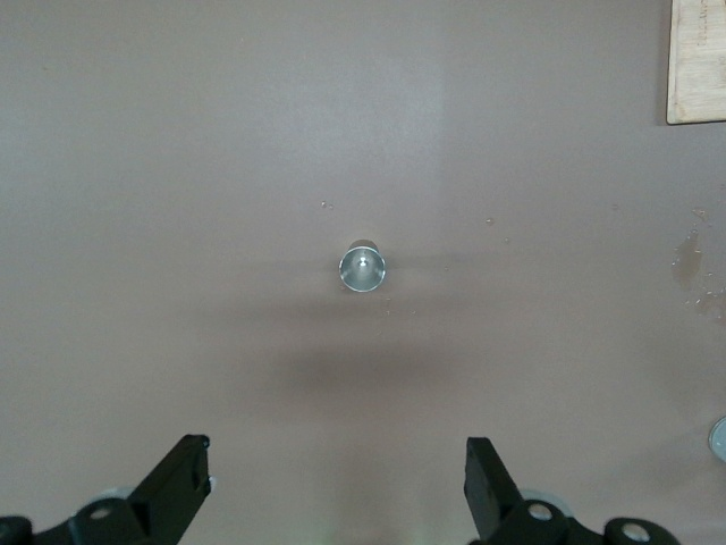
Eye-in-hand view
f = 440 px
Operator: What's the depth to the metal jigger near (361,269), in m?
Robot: 0.537
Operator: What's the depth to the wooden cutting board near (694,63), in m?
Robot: 0.515
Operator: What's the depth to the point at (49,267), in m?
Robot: 0.563
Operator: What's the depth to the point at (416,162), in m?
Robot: 0.547
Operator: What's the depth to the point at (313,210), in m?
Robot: 0.556
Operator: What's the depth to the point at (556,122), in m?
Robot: 0.540
